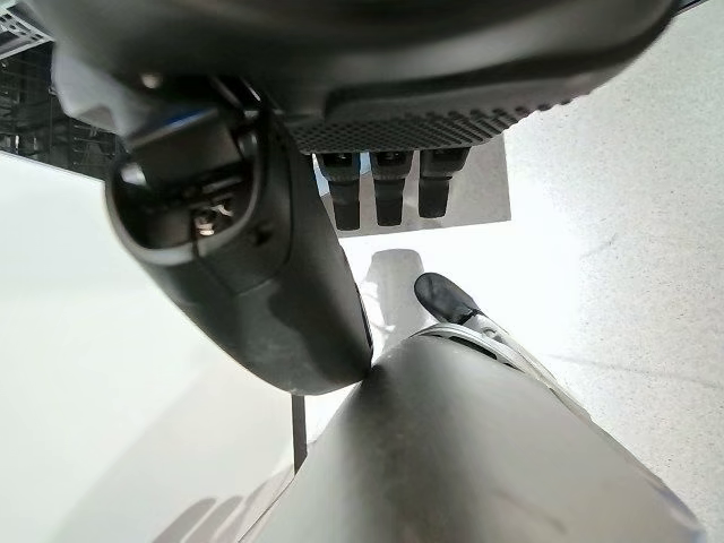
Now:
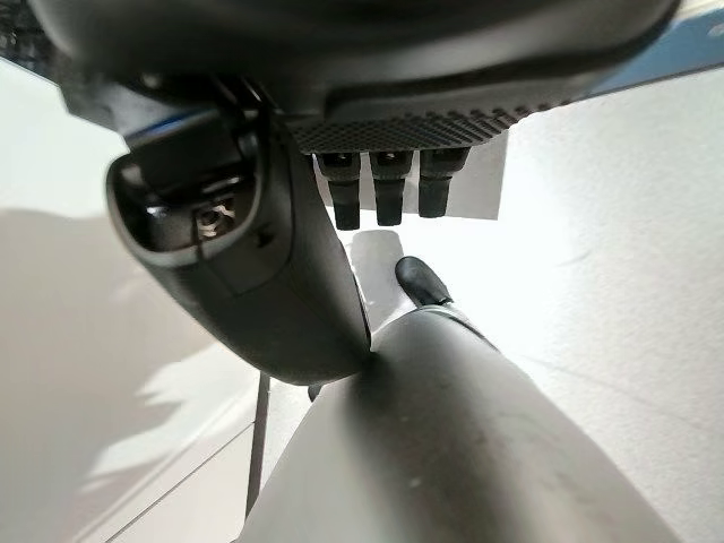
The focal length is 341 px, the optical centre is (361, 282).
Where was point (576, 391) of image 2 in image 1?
[635, 388]
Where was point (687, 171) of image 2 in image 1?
[700, 133]
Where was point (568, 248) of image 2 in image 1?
[591, 235]
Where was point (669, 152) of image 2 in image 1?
[675, 117]
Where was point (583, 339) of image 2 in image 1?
[630, 329]
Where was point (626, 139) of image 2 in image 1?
[627, 114]
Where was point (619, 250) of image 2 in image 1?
[647, 227]
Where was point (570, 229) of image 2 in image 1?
[589, 215]
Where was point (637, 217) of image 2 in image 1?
[658, 190]
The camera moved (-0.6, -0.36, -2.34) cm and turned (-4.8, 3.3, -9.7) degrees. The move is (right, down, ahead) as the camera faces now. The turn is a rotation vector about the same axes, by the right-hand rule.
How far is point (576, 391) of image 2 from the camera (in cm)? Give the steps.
Same point in image 1: (635, 388)
Lens distortion: small
With the camera's turn undone = (635, 388) rotated by (4.8, -3.3, 9.7) degrees = (580, 394)
Disparity in x = 580 - 576 = 4 px, too small to triangulate
Depth ~ 62.9 cm
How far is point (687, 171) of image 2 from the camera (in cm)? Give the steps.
Same point in image 1: (700, 133)
Lens distortion: small
With the camera's turn undone = (700, 133) rotated by (4.8, -3.3, 9.7) degrees = (695, 165)
Disparity in x = 695 - 687 = 8 px, too small to triangulate
Depth ~ 56.4 cm
